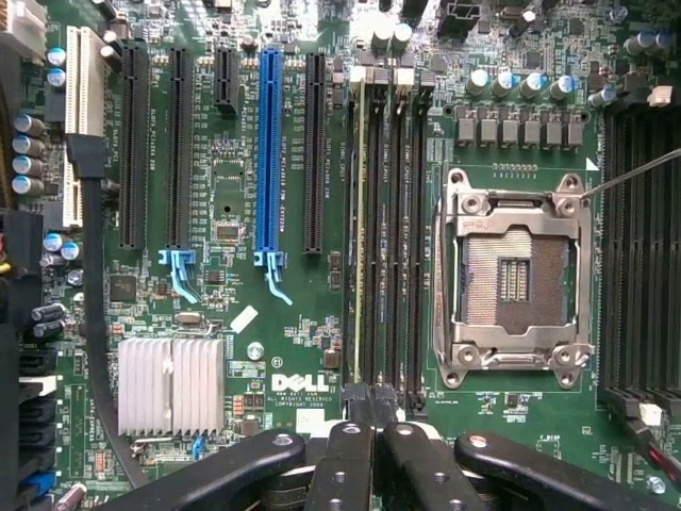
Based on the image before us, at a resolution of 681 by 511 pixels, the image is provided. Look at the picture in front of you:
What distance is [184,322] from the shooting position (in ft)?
0.63

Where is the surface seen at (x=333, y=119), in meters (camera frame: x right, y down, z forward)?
(-0.003, -0.066, 0.196)

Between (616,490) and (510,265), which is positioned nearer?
(616,490)

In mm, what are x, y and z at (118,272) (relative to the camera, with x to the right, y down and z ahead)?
(-102, 5, 193)

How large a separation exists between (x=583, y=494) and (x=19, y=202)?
234 millimetres

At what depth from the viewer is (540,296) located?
0.20 meters

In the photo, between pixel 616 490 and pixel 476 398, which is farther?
pixel 476 398

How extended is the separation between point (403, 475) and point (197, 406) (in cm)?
12.6

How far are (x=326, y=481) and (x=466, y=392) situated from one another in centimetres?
13.5

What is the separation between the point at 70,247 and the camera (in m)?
0.18

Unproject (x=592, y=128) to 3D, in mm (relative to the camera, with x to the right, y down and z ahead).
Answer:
(123, -64, 202)

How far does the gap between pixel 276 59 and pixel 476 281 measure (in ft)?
0.45

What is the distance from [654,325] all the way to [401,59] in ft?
0.58

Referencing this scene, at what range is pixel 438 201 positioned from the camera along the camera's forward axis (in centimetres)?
19.6

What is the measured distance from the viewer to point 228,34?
19.4cm

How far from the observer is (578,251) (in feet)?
0.64

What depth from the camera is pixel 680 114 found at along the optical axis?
0.19 metres

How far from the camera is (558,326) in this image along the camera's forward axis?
0.650ft

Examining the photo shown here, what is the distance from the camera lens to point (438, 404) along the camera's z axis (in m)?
0.20

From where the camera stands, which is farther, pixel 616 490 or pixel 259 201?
pixel 259 201

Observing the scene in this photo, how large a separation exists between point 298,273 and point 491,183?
0.332ft
